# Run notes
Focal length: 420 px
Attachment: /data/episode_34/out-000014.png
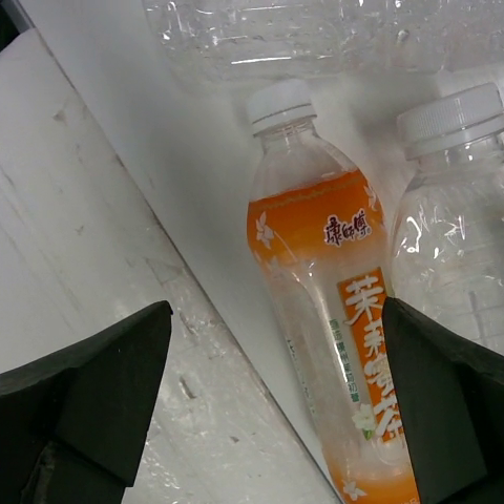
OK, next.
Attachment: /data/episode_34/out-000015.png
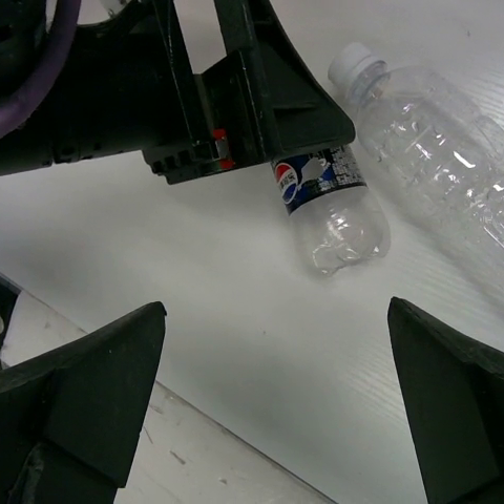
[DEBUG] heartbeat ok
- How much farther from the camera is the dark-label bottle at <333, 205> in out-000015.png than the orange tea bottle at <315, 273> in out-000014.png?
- 7.3 centimetres
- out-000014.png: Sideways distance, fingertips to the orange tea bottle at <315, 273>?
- Right 1.6 centimetres
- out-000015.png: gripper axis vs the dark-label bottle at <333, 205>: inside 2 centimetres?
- No
